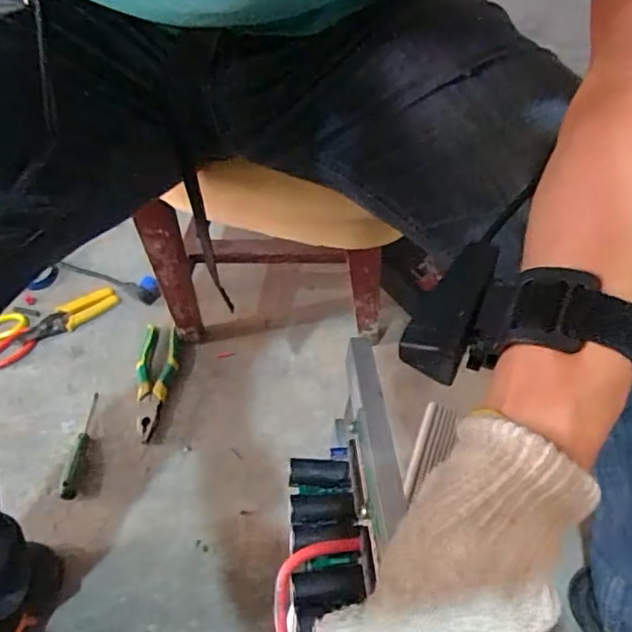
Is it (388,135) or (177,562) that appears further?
(177,562)

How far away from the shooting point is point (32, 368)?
0.87 meters

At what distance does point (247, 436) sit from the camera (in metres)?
0.77

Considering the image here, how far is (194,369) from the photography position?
849 mm

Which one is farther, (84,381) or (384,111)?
(84,381)

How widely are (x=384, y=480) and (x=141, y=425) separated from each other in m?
0.59

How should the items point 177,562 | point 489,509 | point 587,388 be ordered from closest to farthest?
point 489,509
point 587,388
point 177,562

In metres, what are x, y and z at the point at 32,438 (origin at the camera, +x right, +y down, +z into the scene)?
(-0.390, 0.170, 0.790)

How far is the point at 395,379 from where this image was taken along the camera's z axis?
813mm

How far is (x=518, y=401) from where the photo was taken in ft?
0.75

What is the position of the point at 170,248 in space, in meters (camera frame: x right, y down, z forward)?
(-0.183, -0.084, 0.730)

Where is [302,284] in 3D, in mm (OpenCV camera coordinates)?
(-22, -51, 936)

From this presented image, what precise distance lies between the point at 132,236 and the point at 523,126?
0.87 metres

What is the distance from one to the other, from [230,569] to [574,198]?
57.5 centimetres

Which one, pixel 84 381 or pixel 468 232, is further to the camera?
pixel 84 381

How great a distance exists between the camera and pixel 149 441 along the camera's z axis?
2.488 ft

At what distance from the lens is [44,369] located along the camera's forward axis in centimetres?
87.3

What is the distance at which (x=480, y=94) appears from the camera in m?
0.36

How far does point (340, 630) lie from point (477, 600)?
0.05m

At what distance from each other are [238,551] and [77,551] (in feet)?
0.64

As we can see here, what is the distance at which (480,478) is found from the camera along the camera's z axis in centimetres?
20.8

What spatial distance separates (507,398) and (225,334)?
2.267 feet

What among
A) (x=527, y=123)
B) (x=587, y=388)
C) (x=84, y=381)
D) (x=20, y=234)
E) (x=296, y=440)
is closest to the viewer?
(x=587, y=388)
